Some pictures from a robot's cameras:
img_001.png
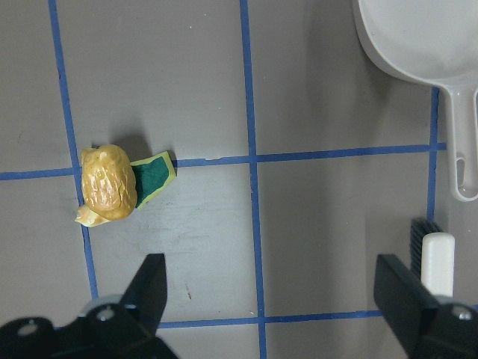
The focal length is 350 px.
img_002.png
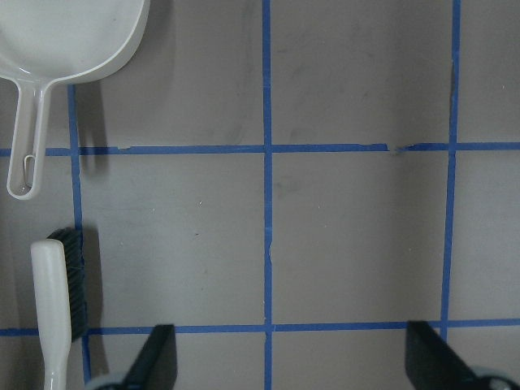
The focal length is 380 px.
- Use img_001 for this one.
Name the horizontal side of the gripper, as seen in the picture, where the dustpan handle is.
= right
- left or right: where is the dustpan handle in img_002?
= left
